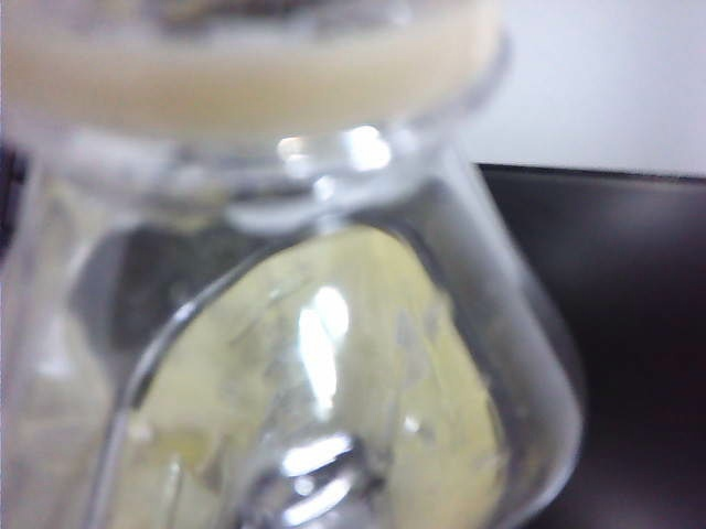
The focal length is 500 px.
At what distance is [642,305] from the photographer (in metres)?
0.185

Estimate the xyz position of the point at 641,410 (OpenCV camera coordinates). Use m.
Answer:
(0.101, 0.053, 0.180)

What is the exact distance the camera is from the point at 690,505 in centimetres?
17.3

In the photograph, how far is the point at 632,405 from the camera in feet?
0.592

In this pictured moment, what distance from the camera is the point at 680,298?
18.3 centimetres

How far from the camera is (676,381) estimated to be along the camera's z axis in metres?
0.180

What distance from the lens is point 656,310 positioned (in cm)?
18.4

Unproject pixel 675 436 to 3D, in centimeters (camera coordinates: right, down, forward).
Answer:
(11.1, 6.1, 17.7)

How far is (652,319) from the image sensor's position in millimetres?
184

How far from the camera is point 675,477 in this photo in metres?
0.175

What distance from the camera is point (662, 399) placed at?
17.9cm
